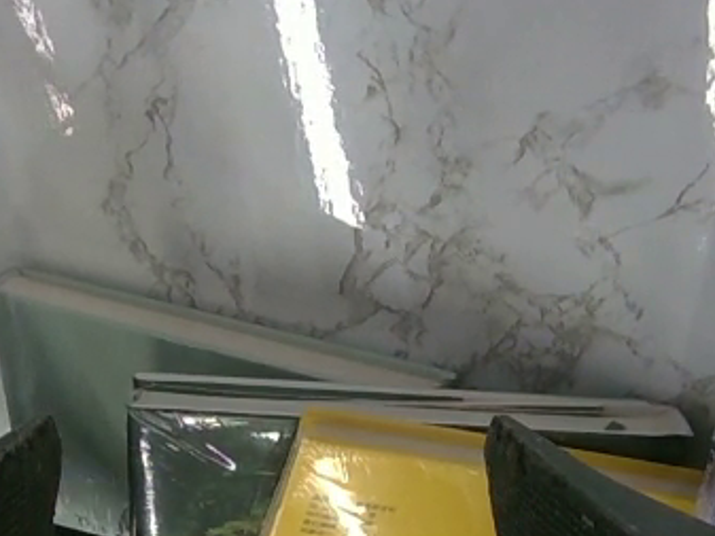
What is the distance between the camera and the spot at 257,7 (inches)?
~8.1 inches.
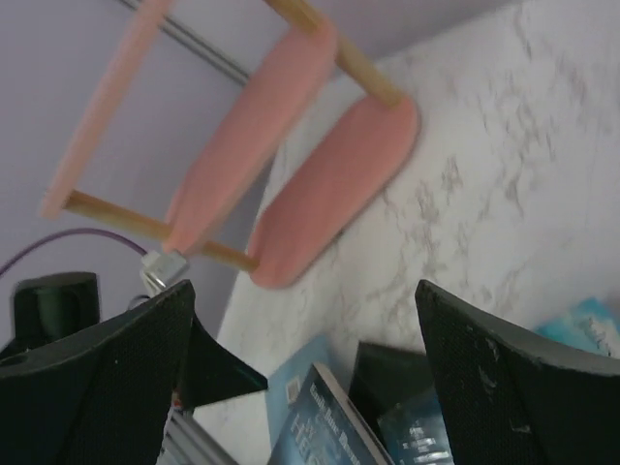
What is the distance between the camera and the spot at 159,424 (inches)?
~4.4 inches.
